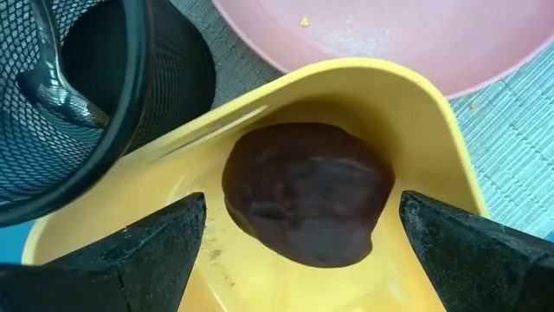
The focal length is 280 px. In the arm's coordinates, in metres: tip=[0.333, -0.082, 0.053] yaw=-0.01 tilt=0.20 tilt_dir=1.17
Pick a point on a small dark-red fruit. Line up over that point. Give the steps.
Small dark-red fruit: at (308, 192)
Where the gripper would land: (304, 206)
Offset right in the image ≈ 0.001 m
Offset up in the image ≈ 0.006 m
Image right, in the arm's axes = (cos(yaw), sin(yaw)) = (cos(-0.01), sin(-0.01)) = (1.000, -0.010)
Image up, in the arm's axes = (-sin(yaw), cos(yaw)) = (0.010, 1.000)
Move = offset right · image right + offset up · image up = 0.001 · (1.000, -0.010) + 0.006 · (0.010, 1.000) = (0.001, 0.006) m
New position = tip + move = (0.333, -0.082) + (0.001, 0.006) = (0.334, -0.076) m
Length of the move = √(0.001² + 0.006²) = 0.006 m
Lined up before moving (within 0.02 m)? 0.006 < 0.02, so yes
